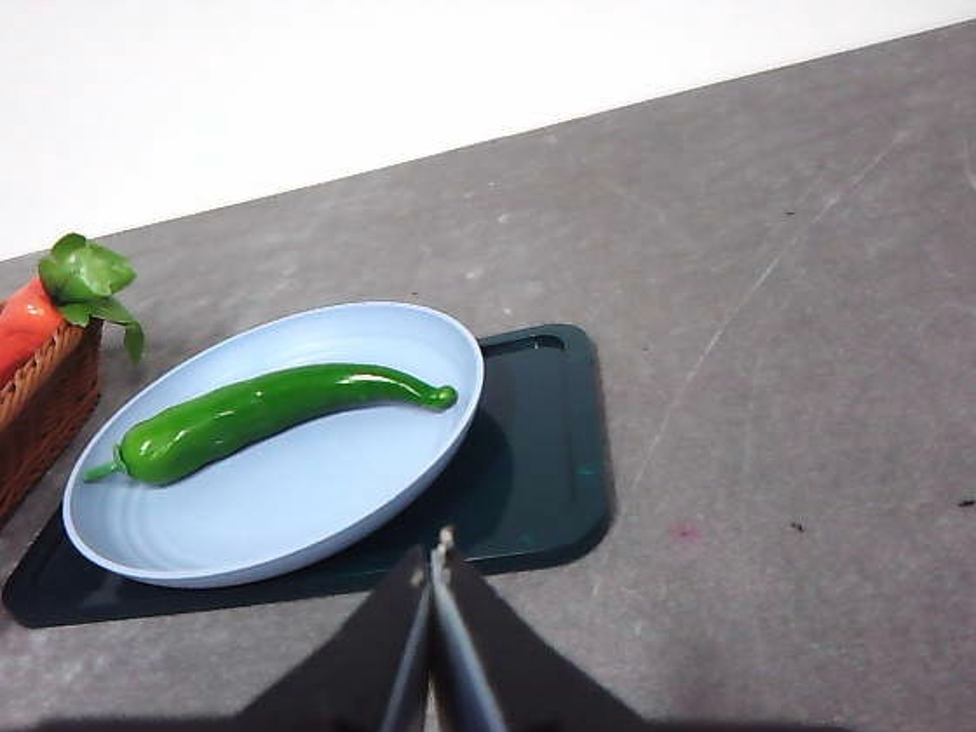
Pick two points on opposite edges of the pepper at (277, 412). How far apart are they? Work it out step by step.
Actual span ≈ 14.5 cm
Edge pixels: (114, 456), (412, 376)
Span in the image = √((412 − 114)² + (456 − 376)²) = 309 px
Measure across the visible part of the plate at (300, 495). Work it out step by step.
Actual span ≈ 19.0 cm
Edge pixels: (77, 548), (479, 347)
Span in the image = √((479 − 77)² + (548 − 347)²) = 449 px
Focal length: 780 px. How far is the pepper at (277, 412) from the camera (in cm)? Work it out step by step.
Distance from the camera = focal length × actual span / span in the image = 780 × 14.5 / 309 = 36.6 cm
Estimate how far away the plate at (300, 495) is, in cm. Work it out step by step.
Distance from the camera = focal length × actual span / span in the image = 780 × 19.0 / 449 = 33.0 cm
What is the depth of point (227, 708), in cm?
27.4
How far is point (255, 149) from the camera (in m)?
0.73
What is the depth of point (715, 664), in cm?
23.6
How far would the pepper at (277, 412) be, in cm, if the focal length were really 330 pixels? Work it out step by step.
Distance from the camera = focal length × actual span / span in the image = 330 × 14.5 / 309 = 15.5 cm
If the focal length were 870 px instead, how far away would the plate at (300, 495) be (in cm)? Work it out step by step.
Distance from the camera = focal length × actual span / span in the image = 870 × 19.0 / 449 = 36.8 cm
